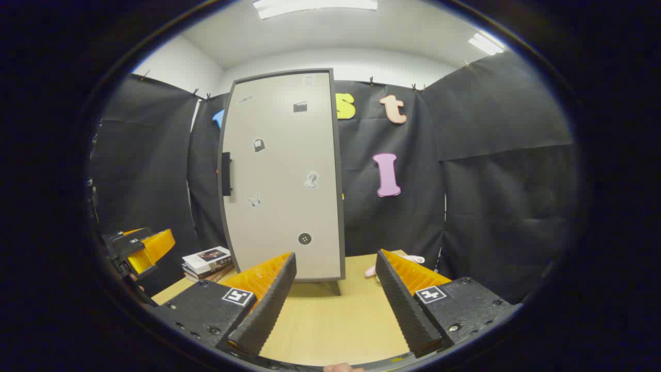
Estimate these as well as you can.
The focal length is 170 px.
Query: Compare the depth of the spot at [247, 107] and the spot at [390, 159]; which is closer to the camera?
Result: the spot at [247, 107]
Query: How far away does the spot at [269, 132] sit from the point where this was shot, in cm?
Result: 45.1cm
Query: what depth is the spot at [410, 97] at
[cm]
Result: 101.7cm
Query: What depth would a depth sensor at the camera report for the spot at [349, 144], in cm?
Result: 106.7cm
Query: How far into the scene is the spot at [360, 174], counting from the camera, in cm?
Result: 105.0cm
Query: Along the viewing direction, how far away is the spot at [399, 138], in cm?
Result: 101.9cm
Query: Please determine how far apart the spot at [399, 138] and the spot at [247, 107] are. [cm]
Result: 94.9cm
